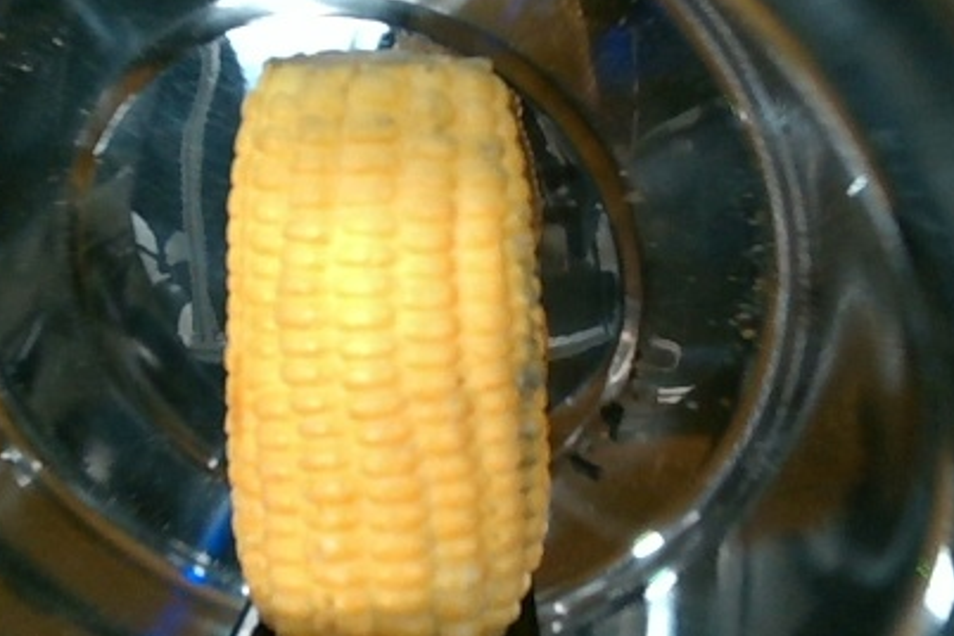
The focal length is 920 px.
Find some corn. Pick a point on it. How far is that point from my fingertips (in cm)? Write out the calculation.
Where the fingertips would meet: pixel (403, 611), depth ≈ 16.4 cm
Corn: pixel (388, 338), depth ≈ 11.3 cm
Ahead = object depth - fingertip depth = 11.3 - 16.4 = -5.1 cm
Right of the fingertips ≈ 0.1 cm
Down from the fingertips ≈ -5.2 cm
Distance = √(ahead² + right² + down²) = √((-5.1)² + 0.1² + (-5.2)²) = 7.3 cm
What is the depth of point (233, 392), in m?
0.120
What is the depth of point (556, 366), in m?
0.212
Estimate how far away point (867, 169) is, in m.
0.144
